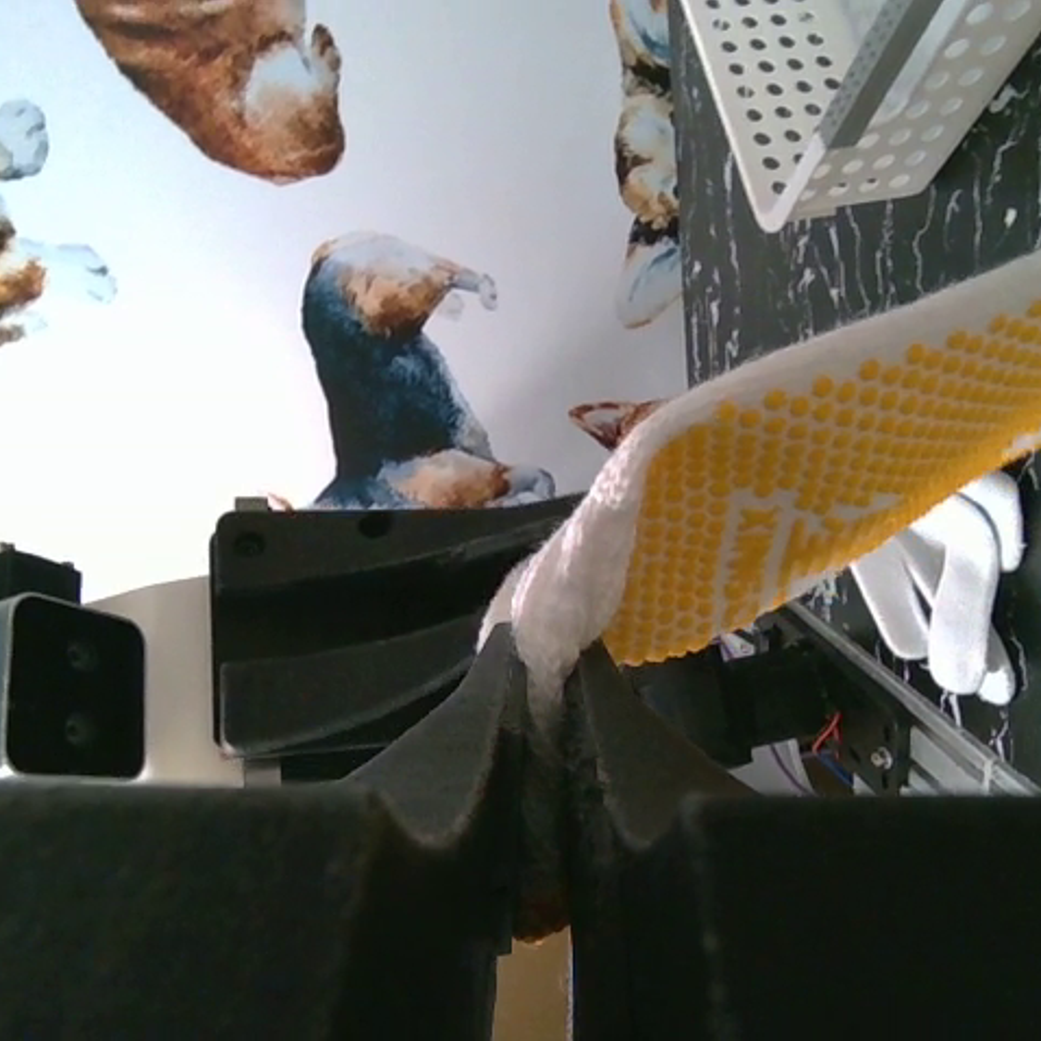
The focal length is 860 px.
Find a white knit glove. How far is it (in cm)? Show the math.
Location: (928, 584)
Edge pixels: (856, 580), (995, 588)
Size in pixels = sqrt((995 - 856)^2 + (588 - 580)^2) = 139 px
Real size: about 6.6 cm
Distance from the camera = focal length * real size / size in pixels = 860 * 6.6 / 139 = 40.8 cm
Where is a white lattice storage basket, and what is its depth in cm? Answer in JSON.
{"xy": [848, 94], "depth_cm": 31.4}
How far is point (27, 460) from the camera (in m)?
0.726
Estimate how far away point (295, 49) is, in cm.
68.4
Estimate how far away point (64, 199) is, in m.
0.677
